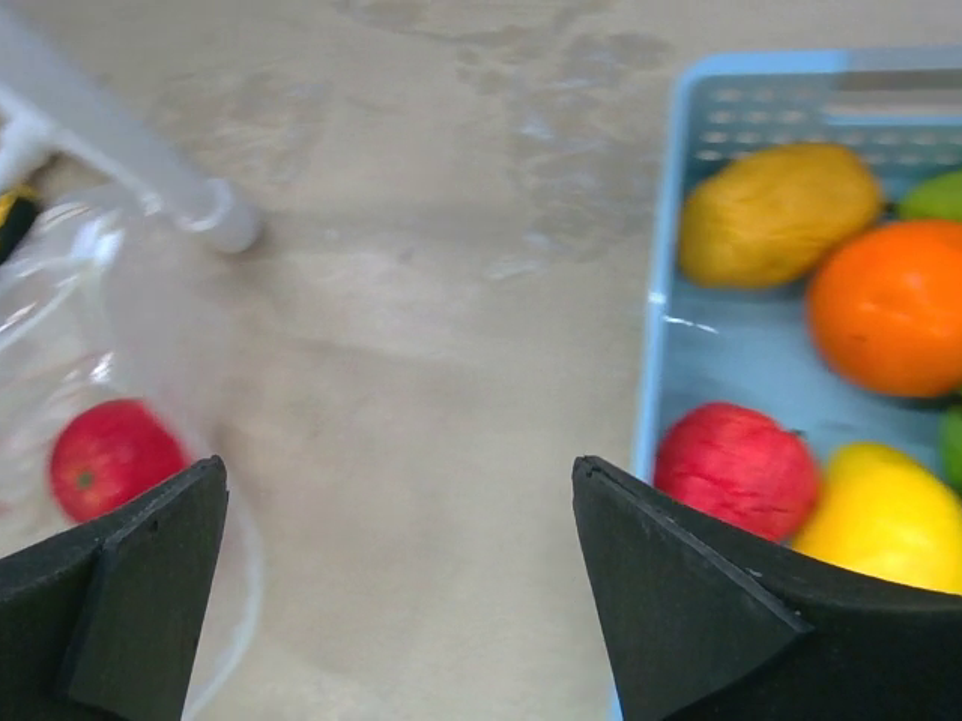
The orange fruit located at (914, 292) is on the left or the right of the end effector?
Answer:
right
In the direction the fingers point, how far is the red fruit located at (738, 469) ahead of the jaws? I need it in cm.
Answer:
6.9
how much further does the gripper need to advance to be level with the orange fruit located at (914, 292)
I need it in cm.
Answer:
11.4
